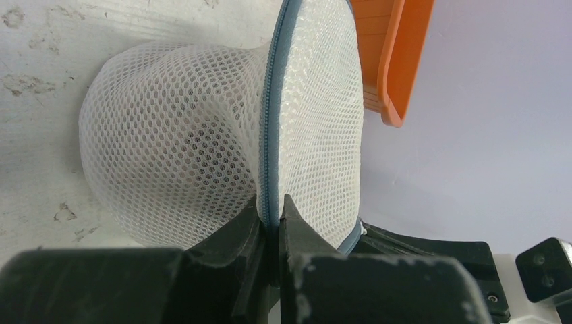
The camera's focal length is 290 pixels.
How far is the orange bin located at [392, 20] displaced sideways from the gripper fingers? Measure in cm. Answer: 14.1 right
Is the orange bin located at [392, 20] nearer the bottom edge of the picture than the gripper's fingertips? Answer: no
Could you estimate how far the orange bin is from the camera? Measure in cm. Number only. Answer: 37.5
